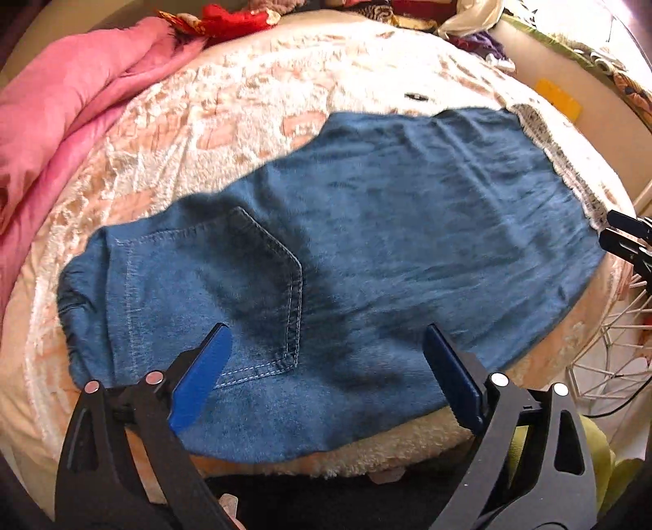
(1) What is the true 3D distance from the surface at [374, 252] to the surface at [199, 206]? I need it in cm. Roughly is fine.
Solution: 12 centimetres.
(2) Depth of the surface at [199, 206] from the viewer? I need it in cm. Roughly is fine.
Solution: 15 centimetres.
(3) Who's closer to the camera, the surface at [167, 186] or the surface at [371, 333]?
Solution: The surface at [371, 333].
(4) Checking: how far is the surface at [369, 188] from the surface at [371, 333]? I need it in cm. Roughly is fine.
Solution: 10 centimetres.
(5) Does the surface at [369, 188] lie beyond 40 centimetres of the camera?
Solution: No.
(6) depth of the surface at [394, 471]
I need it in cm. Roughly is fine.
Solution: 14 centimetres.
